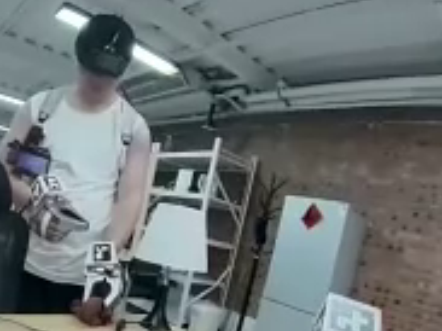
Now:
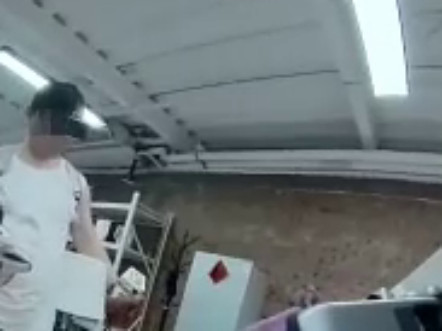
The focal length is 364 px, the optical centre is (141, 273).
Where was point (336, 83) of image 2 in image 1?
[426, 2]
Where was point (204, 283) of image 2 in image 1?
[296, 229]
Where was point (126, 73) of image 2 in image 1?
[194, 13]
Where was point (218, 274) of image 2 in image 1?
[311, 218]
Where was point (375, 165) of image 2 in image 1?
out of view
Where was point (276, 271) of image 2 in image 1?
[373, 213]
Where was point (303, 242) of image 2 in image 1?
[400, 180]
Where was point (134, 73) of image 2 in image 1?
[202, 12]
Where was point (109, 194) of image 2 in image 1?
[190, 143]
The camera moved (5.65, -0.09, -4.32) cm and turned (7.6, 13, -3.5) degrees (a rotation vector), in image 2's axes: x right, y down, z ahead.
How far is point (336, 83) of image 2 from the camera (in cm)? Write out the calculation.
Same point in image 1: (426, 2)
Lens distortion: too large to triangulate
Depth ≈ 230.2 cm
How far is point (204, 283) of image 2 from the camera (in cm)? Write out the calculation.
Same point in image 1: (296, 229)
Lens distortion: too large to triangulate
Depth ≈ 290.2 cm
